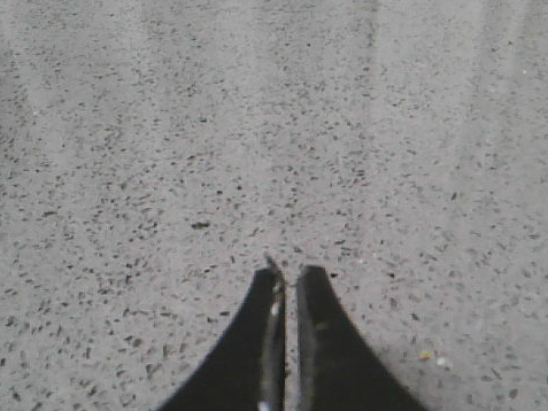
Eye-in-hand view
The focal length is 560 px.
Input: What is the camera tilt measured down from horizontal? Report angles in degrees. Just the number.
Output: 42
